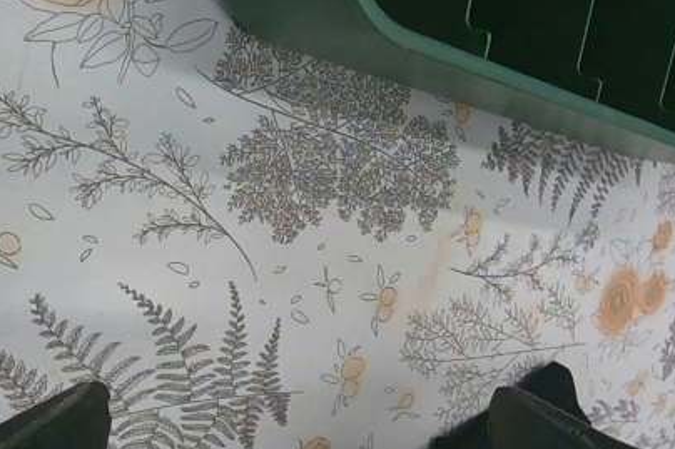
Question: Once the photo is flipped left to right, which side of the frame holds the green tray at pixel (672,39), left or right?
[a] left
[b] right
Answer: a

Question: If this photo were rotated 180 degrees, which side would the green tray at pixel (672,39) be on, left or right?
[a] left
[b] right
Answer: a

